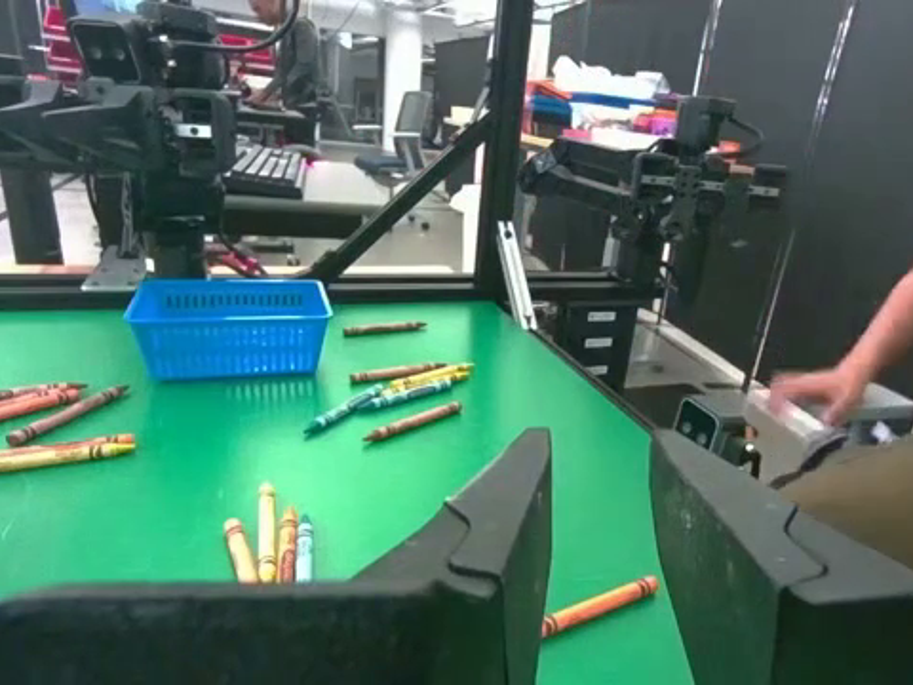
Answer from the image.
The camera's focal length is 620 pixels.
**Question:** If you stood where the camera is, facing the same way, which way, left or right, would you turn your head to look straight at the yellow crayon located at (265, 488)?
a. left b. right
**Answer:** a

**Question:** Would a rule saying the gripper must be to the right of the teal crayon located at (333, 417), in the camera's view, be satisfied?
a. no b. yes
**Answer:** b

